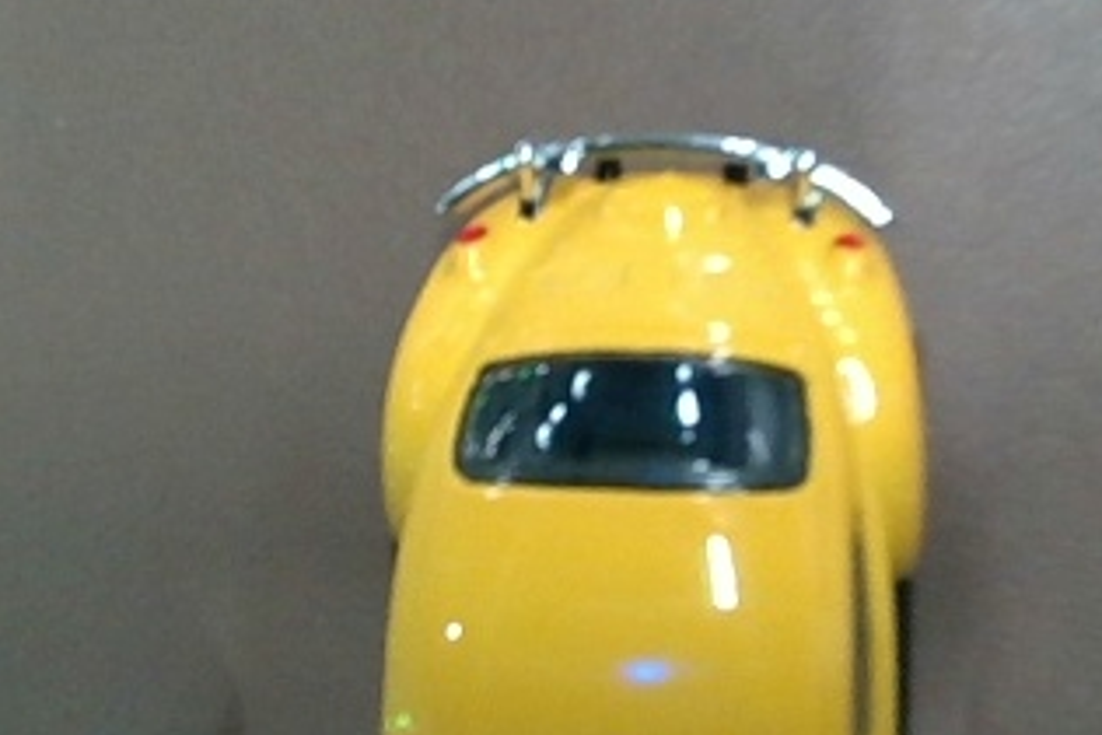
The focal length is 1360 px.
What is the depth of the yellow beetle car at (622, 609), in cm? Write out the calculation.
Actual size: about 3.9 cm
Endpoints: (390, 605), (900, 614)
Size in the image = sqrt((900 - 390)^2 + (614 - 605)^2) = 510 px
Depth = focal length * actual size / size in the image = 1360 * 3.9 / 510 = 10.4 cm
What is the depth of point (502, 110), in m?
0.135
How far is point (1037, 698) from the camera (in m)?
0.128
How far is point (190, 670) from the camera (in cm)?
13.5
